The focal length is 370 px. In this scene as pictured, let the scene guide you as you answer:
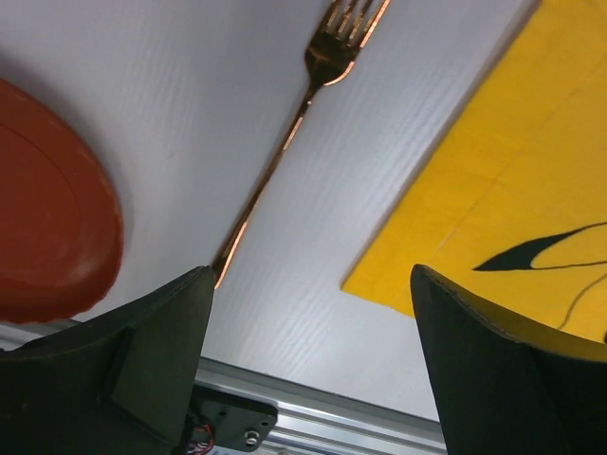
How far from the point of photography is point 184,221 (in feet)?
0.753

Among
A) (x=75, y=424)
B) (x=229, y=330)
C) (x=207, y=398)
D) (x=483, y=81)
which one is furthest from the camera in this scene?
(x=207, y=398)

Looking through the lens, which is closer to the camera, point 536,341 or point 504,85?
point 536,341

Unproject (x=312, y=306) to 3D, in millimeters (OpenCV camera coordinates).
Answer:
(3, 57, 269)

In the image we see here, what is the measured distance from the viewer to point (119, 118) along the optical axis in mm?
195

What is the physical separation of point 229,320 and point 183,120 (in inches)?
5.95

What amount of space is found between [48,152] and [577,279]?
0.340 m

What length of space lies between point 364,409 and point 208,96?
0.305 m

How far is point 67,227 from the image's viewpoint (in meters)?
0.227

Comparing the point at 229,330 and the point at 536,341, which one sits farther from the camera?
the point at 229,330

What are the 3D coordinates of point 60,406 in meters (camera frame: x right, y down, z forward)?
(-0.041, 0.029, 0.061)

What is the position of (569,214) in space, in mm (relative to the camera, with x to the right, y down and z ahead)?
(160, -8, 225)

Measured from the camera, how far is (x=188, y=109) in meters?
0.192

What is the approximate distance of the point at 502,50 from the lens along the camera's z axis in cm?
17.6

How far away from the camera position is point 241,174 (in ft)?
0.698

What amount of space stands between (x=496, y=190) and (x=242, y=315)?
19.1cm

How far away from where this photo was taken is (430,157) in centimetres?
20.6

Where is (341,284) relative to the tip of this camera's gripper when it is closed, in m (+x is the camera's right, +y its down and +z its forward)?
(0.022, 0.020, 0.108)

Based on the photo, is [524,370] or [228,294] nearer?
[524,370]

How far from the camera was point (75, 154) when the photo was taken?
0.652ft

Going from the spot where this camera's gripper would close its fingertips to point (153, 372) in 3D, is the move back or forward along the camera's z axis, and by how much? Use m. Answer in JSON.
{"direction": "back", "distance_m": 0.055}

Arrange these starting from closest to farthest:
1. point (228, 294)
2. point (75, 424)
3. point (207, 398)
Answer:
point (75, 424), point (228, 294), point (207, 398)

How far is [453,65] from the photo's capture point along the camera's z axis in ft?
0.590

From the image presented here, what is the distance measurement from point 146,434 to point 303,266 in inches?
6.49

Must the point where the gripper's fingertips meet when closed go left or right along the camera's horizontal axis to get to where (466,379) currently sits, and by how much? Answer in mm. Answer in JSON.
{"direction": "right", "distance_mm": 40}

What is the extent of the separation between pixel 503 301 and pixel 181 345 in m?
0.236

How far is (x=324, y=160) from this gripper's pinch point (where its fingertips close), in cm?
8.2
